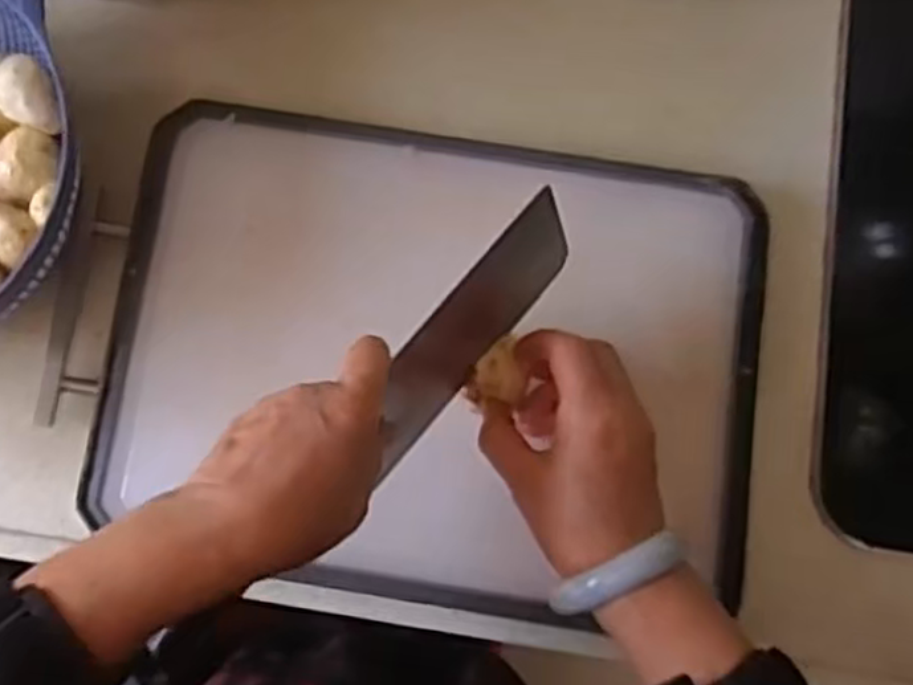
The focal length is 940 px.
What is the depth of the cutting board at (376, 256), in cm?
54.2
